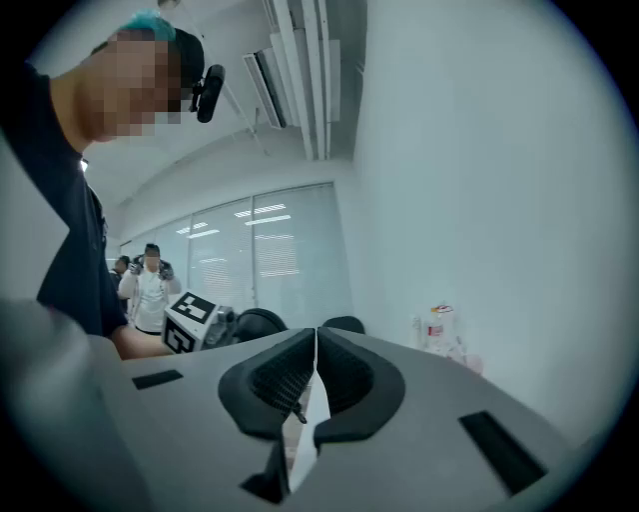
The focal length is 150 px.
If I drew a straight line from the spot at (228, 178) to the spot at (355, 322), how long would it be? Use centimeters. 265.5
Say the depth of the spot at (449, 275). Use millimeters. 487
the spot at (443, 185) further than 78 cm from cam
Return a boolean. false
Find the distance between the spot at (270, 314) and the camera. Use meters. 0.196
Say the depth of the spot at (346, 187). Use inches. 69.6
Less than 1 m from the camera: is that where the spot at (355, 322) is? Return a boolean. false
